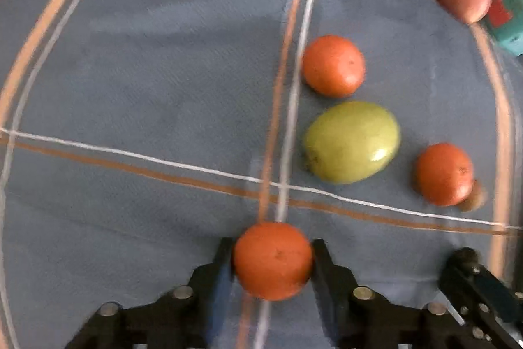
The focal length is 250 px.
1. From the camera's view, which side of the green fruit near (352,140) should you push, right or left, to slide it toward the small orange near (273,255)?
Right
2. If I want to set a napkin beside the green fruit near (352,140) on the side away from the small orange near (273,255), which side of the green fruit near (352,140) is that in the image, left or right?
Right
